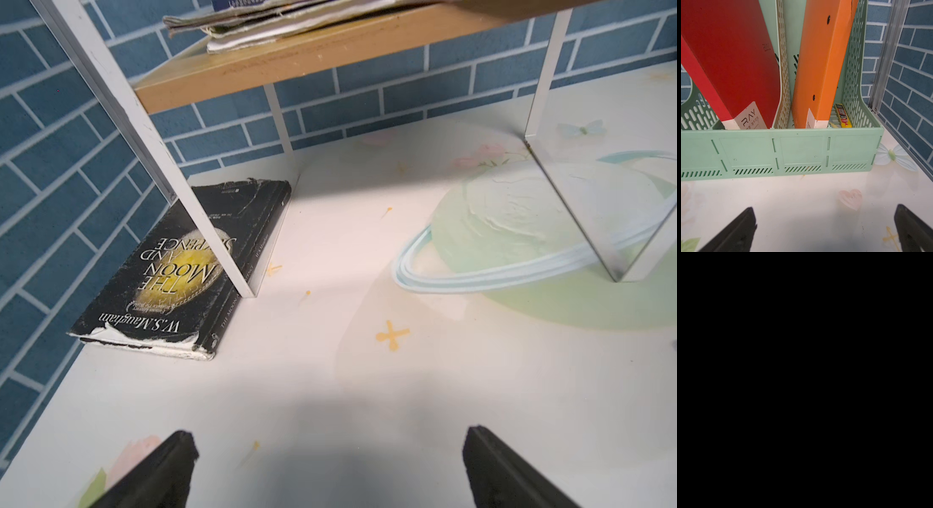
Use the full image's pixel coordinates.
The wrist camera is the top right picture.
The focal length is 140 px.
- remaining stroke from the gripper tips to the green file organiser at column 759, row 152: 111 millimeters.
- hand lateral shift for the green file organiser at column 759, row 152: Left 92 millimeters.
